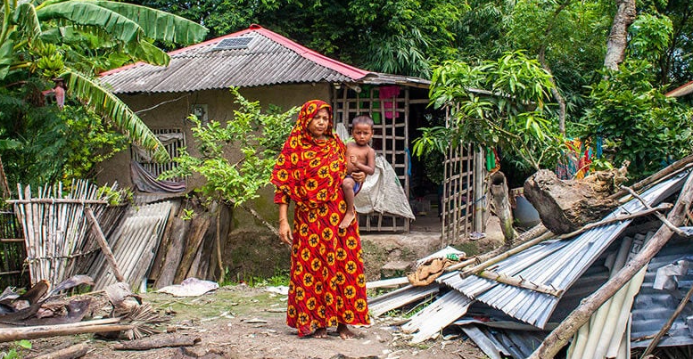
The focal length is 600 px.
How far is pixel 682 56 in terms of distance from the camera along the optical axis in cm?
1415

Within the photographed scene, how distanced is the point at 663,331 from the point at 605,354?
0.41 metres

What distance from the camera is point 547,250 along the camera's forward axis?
4996 millimetres

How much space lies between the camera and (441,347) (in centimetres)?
468

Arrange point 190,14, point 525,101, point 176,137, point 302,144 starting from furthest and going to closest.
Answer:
point 190,14
point 176,137
point 525,101
point 302,144

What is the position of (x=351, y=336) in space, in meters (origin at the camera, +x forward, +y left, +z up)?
(4.86, -0.04, -1.27)

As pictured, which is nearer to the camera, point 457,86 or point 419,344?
point 419,344

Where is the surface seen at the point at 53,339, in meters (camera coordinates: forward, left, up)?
(4.77, 2.30, -1.26)

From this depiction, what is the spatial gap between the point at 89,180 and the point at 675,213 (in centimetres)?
891

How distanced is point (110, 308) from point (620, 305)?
4.50 metres

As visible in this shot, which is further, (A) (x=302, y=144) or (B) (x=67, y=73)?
(B) (x=67, y=73)

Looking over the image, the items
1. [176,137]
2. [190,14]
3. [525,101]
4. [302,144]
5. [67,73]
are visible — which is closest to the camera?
[302,144]

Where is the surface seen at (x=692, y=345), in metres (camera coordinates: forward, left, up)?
(3.83, -2.23, -1.07)

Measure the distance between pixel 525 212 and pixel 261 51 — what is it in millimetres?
6037

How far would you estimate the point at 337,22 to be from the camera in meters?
14.5

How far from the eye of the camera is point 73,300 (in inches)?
213

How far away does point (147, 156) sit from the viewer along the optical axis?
10.3 m

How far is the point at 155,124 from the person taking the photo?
1035 centimetres

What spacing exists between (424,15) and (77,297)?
1058 cm

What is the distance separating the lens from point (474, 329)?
4869mm

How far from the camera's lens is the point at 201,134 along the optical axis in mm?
8252

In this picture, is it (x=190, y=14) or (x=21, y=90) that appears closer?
(x=21, y=90)

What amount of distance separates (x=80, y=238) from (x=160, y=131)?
3.44 m
